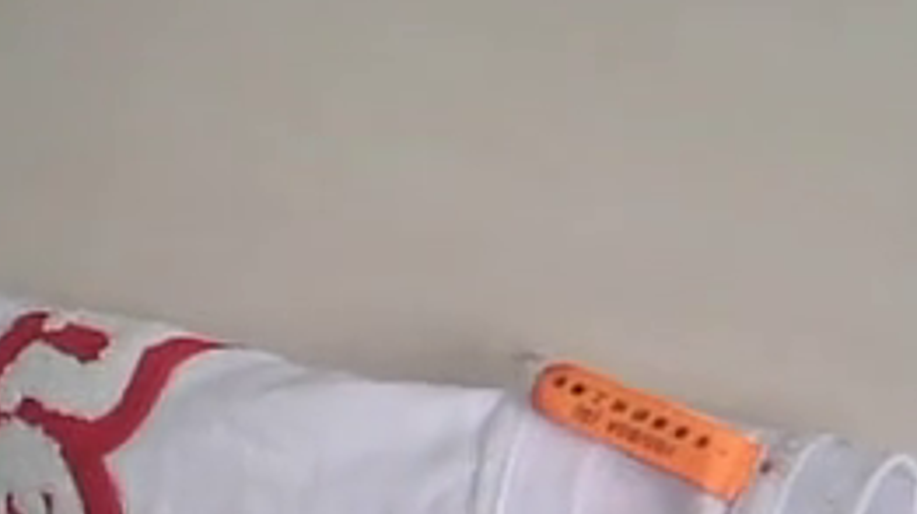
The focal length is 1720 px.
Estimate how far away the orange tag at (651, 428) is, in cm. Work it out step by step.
Actual size ≈ 6.1 cm
Endpoints: (528, 373), (755, 475)
Apparent size = √((755 − 528)² + (475 − 373)²) = 249 px
Depth = focal length × actual size ÷ apparent size = 1720 × 6.1 ÷ 249 = 42.1 cm
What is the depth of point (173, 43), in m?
0.535
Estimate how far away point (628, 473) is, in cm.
41.2
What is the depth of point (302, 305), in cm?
47.7
